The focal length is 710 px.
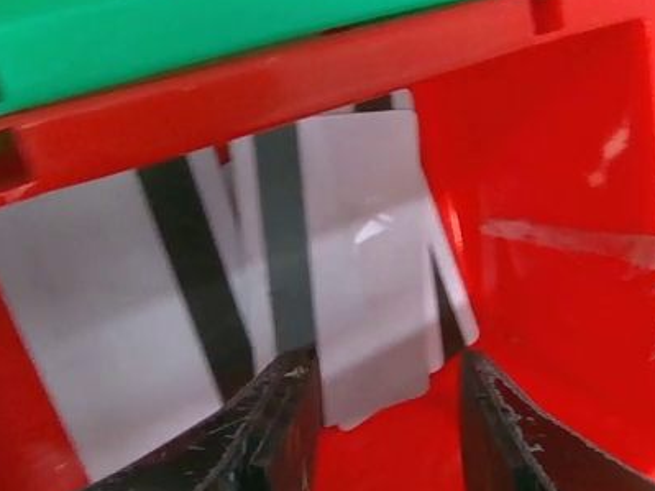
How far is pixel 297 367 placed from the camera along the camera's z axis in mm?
133

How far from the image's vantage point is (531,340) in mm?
202

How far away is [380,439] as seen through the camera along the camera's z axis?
0.652 ft

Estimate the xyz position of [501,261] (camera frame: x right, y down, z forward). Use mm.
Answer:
(50, 5, 200)

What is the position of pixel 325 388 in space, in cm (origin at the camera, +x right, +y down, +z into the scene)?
(0.0, 4.1, 20.2)

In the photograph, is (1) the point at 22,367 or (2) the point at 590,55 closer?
(2) the point at 590,55

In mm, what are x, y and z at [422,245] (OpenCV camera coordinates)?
(29, 0, 208)

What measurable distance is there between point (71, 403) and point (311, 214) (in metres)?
0.074

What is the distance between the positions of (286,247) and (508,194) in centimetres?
6.0

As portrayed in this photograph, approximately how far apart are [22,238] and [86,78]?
0.262ft

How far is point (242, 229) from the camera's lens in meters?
0.181

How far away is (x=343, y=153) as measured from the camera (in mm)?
190

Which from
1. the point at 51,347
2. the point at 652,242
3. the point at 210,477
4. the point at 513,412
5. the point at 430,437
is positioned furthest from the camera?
the point at 430,437

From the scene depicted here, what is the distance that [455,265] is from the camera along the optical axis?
0.215 m

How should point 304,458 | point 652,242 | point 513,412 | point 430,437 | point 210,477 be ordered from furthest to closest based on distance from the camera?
1. point 430,437
2. point 652,242
3. point 304,458
4. point 513,412
5. point 210,477

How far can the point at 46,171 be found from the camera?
0.299 feet

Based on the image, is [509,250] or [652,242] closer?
[652,242]

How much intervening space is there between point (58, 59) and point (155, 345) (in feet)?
0.328

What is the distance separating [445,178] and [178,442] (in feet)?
0.417

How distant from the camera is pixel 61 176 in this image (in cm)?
9.2

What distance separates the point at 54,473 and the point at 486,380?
111mm

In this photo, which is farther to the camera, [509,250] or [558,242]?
[509,250]

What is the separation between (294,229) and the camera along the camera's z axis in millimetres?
188
